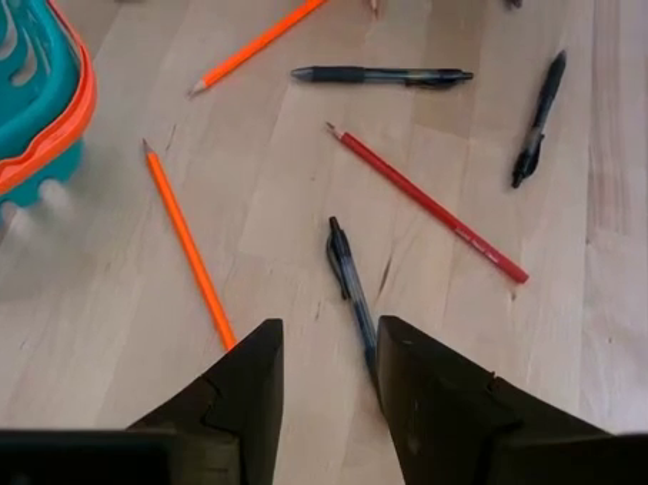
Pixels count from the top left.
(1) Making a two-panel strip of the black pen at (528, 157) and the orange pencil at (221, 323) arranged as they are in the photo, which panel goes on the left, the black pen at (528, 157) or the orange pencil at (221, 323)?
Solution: the orange pencil
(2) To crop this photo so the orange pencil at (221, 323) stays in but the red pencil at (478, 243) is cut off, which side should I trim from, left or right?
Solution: right
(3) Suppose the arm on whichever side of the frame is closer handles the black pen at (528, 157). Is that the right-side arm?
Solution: yes
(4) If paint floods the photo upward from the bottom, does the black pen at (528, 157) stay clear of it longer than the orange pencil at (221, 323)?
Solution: yes
